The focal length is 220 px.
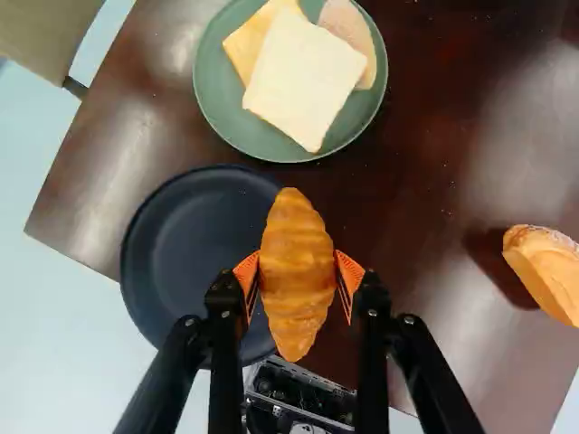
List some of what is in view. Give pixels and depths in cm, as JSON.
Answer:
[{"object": "empty plate", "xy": [181, 262], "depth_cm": 29.0}]

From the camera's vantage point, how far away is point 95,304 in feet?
3.354

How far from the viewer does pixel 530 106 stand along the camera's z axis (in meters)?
0.288

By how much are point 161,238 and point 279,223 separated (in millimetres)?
208

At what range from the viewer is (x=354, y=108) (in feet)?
0.937

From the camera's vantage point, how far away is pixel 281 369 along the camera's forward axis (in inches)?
37.51

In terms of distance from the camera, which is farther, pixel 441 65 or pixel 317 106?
pixel 441 65

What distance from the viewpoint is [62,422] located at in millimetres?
999

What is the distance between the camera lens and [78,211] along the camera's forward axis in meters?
0.298

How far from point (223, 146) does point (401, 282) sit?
0.301 meters

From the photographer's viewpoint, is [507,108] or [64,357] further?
[64,357]

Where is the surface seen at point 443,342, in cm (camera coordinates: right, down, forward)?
(18.9, 15.0, 27.8)

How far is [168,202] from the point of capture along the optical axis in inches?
11.19

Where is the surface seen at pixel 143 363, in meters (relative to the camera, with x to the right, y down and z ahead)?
(-0.729, 0.649, 1.002)

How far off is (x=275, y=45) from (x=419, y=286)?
33.4cm

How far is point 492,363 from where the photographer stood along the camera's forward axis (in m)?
0.274

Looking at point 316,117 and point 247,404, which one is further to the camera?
point 247,404

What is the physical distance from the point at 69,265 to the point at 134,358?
559mm
